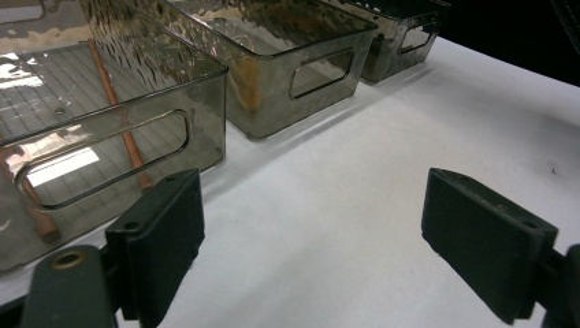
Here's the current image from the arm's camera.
From the camera's viewpoint, the closer of the point at <524, 243> and the point at <175, 119> is the point at <524, 243>.
From the camera's viewpoint, the closer of the point at <338, 51> and the point at <530, 284> is the point at <530, 284>.
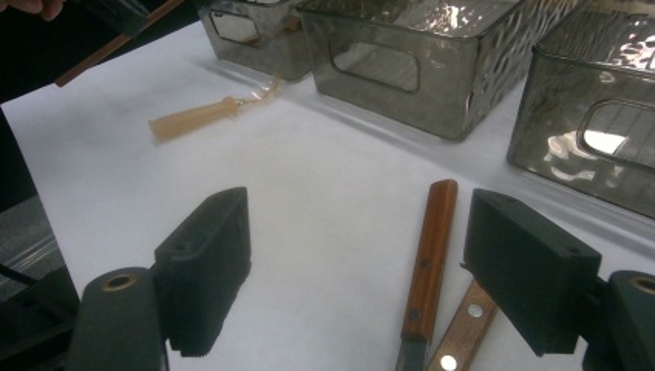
From the camera's viewpoint, the closer of the point at <590, 113> and the point at <521, 33> is the point at <590, 113>.
From the camera's viewpoint, the closer of the point at <345, 102> and the point at <459, 173> is the point at <459, 173>.
